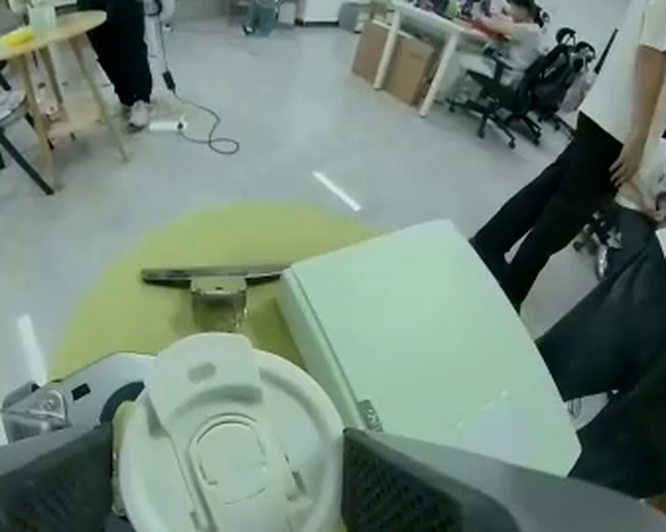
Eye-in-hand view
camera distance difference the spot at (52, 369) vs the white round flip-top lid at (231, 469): 12.2 cm.
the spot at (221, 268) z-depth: 33.3 cm.
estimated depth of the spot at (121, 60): 117.8 cm.
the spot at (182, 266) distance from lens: 32.0 cm.
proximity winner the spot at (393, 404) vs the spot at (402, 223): The spot at (393, 404).
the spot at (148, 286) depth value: 29.3 cm.
